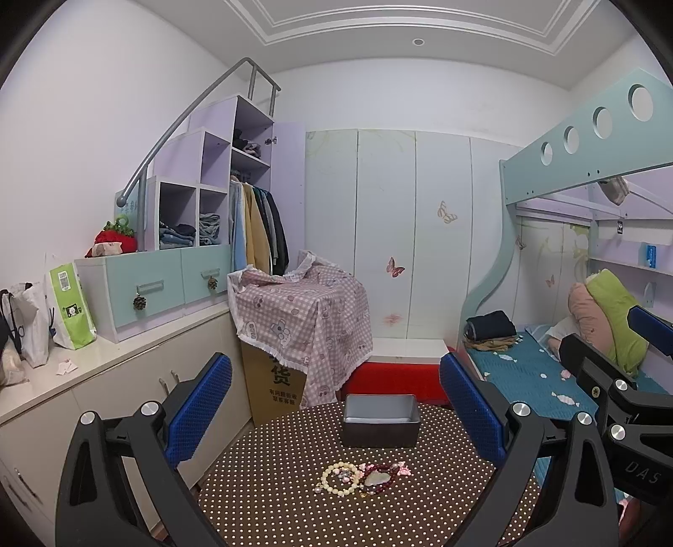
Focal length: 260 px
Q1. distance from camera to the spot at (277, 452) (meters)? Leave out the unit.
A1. 0.402

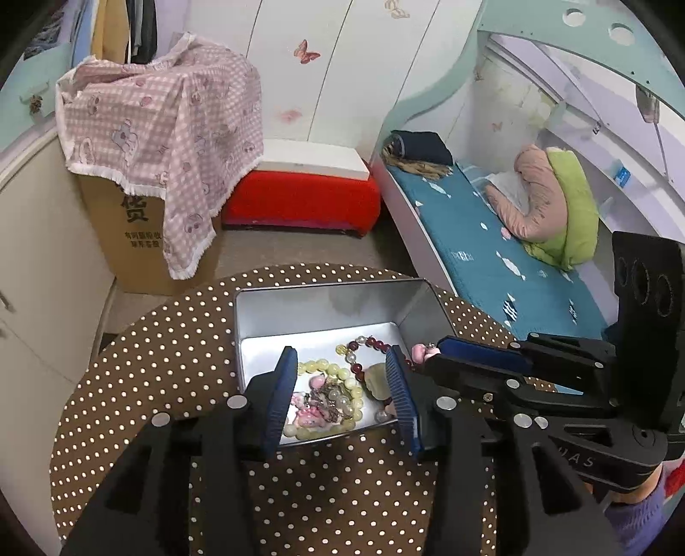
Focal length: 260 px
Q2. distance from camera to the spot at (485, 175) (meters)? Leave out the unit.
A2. 1.353

